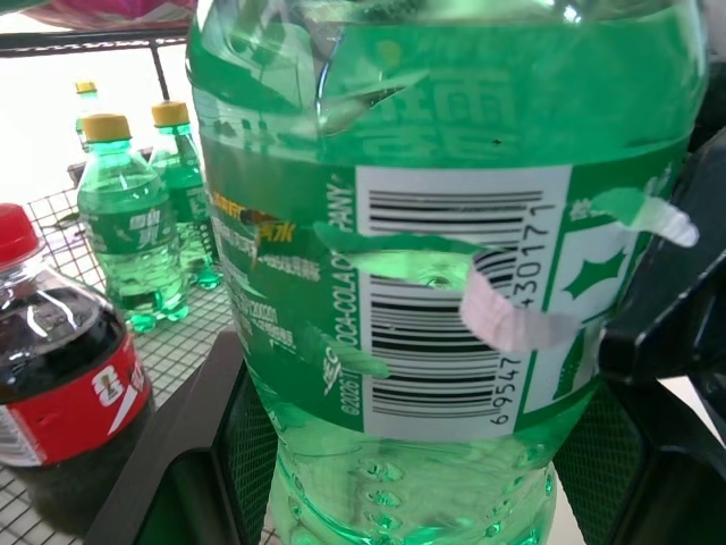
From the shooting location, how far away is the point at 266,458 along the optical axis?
0.244 feet

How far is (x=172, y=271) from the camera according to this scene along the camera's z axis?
1.137ft

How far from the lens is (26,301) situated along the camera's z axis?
0.540 feet

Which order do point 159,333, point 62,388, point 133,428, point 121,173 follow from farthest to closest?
1. point 159,333
2. point 121,173
3. point 133,428
4. point 62,388

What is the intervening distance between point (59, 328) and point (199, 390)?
138 millimetres

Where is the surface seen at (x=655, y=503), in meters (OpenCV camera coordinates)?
(0.040, 0.031, 0.060)

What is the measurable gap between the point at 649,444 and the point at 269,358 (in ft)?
0.168

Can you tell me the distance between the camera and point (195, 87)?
6.1 cm

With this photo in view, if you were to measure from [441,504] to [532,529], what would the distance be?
1.04 inches

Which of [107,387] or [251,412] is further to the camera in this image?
[107,387]

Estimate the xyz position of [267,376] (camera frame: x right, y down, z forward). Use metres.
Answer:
(-0.013, 0.014, 0.062)

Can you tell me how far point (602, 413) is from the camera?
0.067m

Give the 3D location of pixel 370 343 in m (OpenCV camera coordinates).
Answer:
(0.001, 0.008, 0.052)

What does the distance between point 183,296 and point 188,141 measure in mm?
128

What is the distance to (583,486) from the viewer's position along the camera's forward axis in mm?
71

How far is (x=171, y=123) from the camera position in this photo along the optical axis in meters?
0.354

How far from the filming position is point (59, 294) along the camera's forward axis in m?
0.176

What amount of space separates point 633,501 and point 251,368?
5.6cm

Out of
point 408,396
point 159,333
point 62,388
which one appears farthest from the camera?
point 159,333

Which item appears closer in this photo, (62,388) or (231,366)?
(231,366)

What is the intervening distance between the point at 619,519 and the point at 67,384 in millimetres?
182

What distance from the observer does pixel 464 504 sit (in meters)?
0.067

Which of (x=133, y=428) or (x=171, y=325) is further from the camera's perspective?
(x=171, y=325)
